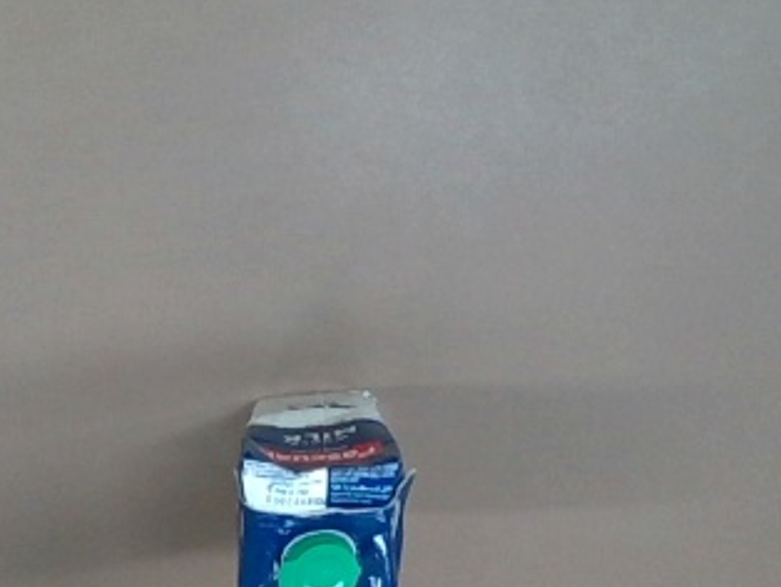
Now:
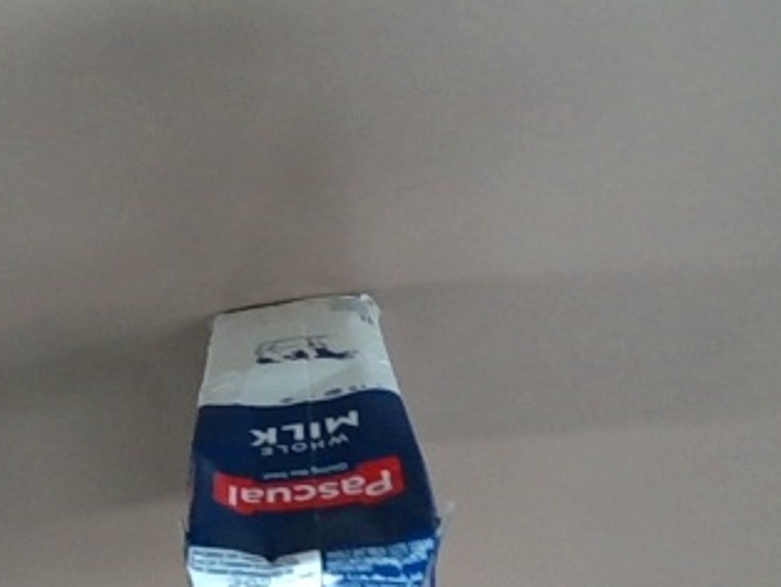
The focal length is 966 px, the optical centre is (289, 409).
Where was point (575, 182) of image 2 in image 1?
[517, 317]
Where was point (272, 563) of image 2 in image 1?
[296, 473]
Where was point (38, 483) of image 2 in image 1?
[110, 528]
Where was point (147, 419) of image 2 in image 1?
[200, 480]
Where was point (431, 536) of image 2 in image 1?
[398, 464]
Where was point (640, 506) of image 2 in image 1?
[576, 576]
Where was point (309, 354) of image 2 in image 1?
[324, 406]
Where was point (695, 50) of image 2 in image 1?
[595, 232]
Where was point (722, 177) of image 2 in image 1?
[620, 319]
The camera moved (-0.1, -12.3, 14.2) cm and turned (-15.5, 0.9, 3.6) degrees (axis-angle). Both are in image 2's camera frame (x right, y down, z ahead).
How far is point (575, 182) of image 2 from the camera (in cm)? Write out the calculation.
Same point in image 1: (517, 317)
Lens distortion: small
Corrected for the turn = (517, 317) rotated by (15.5, -0.9, -3.6) degrees = (501, 25)
Parallax in y = 25 - 182 = -157 px
Pixels from centre = 25 - 409 = -384 px
Depth = (focal length · move down - pixels from centre · move ahead) / parallax = (966 · (-12.3) - (-384) · 14.2) / (-157) = (-11881.8 - (-5452.8)) / (-157) = -6429 / (-157) = 40.9 cm
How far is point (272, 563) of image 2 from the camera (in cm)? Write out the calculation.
Same point in image 1: (296, 473)
Lens distortion: small
Corrected for the turn = (296, 473) rotated by (15.5, -0.9, -3.6) degrees = (276, 209)
Parallax in y = 209 - 563 = -354 px
Pixels from centre = 209 - 409 = -200 px
Depth = (focal length · move down - pixels from centre · move ahead) / parallax = (966 · (-12.3) - (-200) · 14.2) / (-354) = (-11881.8 - (-2840)) / (-354) = -9041.8 / (-354) = 25.5 cm
